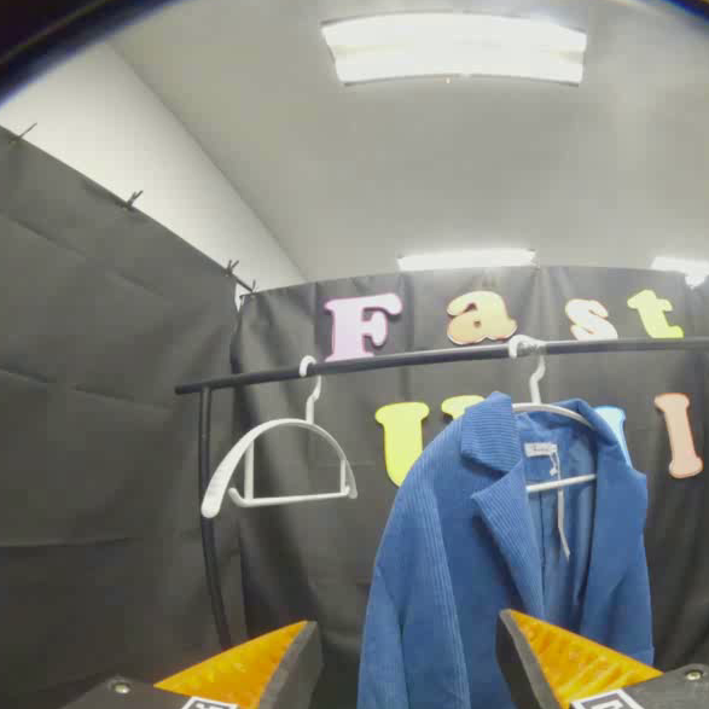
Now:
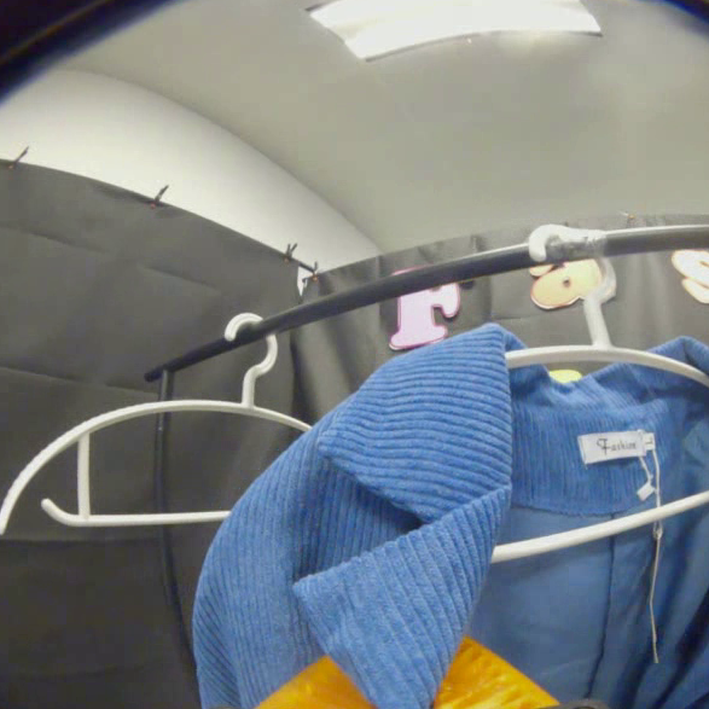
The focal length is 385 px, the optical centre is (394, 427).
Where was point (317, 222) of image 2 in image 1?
[249, 237]
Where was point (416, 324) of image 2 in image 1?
[347, 349]
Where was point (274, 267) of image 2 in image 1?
[217, 282]
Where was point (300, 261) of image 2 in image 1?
[238, 278]
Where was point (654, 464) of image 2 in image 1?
[556, 459]
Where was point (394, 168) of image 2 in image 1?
[328, 192]
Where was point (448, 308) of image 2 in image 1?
[377, 338]
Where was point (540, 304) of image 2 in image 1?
[454, 341]
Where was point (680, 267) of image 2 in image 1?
[571, 315]
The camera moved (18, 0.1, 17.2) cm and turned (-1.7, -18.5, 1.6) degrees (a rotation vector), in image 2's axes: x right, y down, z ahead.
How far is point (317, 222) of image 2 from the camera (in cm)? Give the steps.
In image 1: (249, 237)
Lens distortion: too large to triangulate
Depth by eye ≈ 190.2 cm
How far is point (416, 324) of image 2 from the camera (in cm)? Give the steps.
In image 1: (347, 349)
Lens distortion: too large to triangulate
Depth by eye ≈ 109.3 cm
